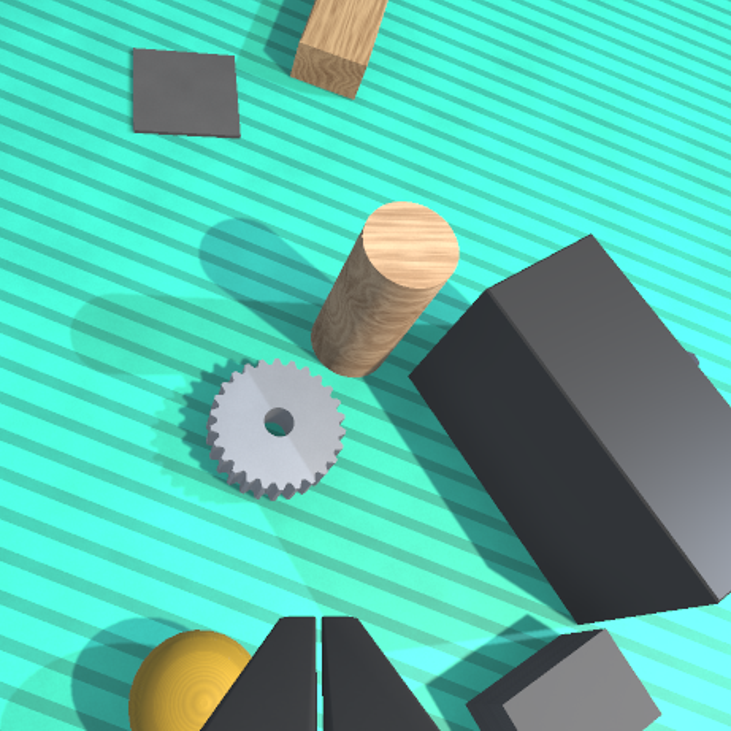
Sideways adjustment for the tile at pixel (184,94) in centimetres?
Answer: 6.8 cm left
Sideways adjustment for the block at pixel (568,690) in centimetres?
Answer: 9.6 cm right
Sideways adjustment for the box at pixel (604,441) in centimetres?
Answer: 10.2 cm right
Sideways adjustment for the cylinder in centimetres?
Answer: 2.6 cm right
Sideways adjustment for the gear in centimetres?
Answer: 1.0 cm left
